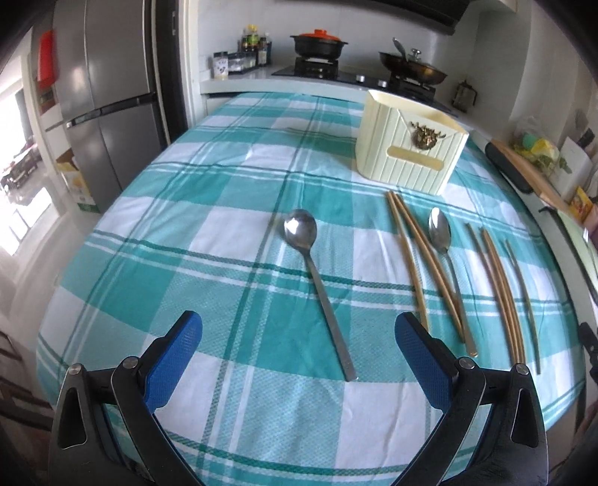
Does the camera see the checked tablecloth seen at (224, 262) from a shorter distance than the spot at pixel (328, 230)?
yes

Estimate the real-world distance between the spot at pixel (469, 123) and the checked tablecloth seen at (224, 262). Report lengths in mm. Roughly is fine. Tell me briefly.
Estimated: 988 mm.

I'd like the distance from the camera to the spot at pixel (169, 182). Report lengths in mm. Roughly is fine. Tell me briefly.
Estimated at 307 mm.

How far back from the lens is the spoon seen at (318, 284) in mm? Roughly is fine. Tell me briefly.
Around 214 mm.

